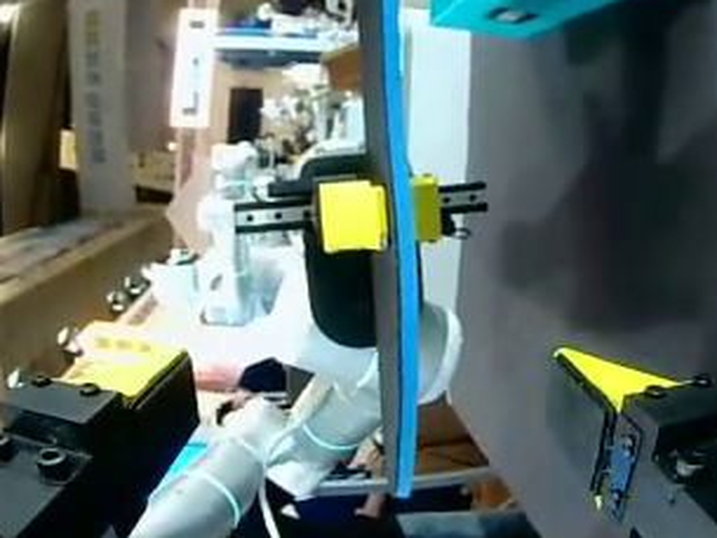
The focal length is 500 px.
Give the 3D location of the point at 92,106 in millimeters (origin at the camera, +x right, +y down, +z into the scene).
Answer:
(-3590, -2017, 5677)

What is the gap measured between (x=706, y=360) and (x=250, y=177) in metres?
1.76

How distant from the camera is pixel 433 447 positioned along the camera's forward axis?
2001 mm

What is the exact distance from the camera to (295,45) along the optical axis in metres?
2.56

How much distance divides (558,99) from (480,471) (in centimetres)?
143.1

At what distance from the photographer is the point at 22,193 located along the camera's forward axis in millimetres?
5618

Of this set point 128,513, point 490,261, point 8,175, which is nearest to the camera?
point 128,513

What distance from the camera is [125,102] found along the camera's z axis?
5.73 metres

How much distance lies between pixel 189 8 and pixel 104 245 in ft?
10.71

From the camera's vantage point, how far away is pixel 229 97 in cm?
585.1

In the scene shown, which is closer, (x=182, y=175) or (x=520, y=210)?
(x=520, y=210)

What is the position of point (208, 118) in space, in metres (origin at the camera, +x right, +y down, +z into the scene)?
(-1.972, -1.896, 5.994)

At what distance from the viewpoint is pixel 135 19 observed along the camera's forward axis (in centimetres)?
527.1

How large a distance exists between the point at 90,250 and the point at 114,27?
2869mm

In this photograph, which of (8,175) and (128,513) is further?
(8,175)

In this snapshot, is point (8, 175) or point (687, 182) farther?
point (8, 175)

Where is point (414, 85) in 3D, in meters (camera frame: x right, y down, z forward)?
(0.157, -0.505, 1.296)

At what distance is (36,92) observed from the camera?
5.37m

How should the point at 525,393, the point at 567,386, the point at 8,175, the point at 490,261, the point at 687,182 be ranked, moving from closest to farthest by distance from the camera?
the point at 567,386 → the point at 687,182 → the point at 525,393 → the point at 490,261 → the point at 8,175

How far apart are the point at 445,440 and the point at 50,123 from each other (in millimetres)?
6608

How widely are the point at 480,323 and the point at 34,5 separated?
22.438 feet

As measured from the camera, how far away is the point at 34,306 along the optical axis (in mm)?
4584

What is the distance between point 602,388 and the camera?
86mm
